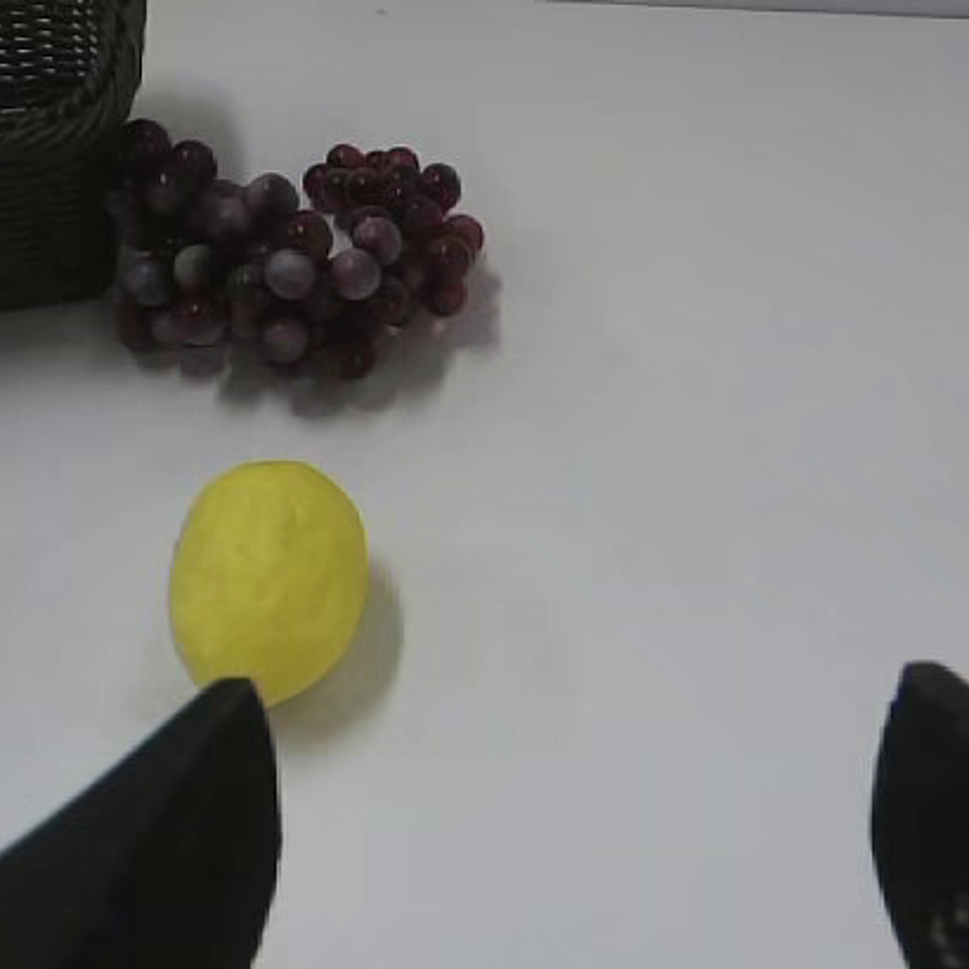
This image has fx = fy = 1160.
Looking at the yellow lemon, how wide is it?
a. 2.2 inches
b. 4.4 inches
a
